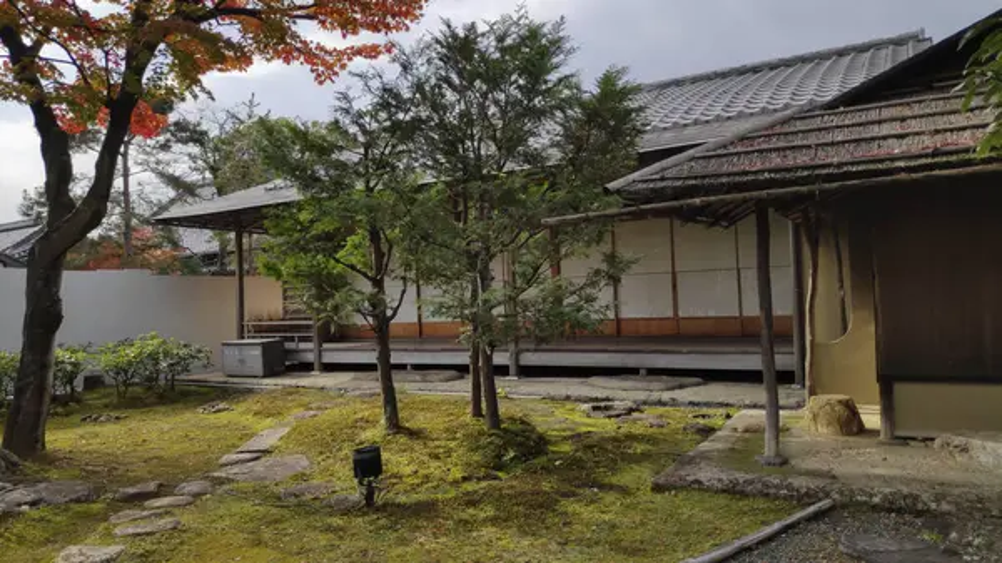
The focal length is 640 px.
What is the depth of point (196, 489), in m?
5.387
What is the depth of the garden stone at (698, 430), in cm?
653.9
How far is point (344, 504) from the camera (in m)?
4.732
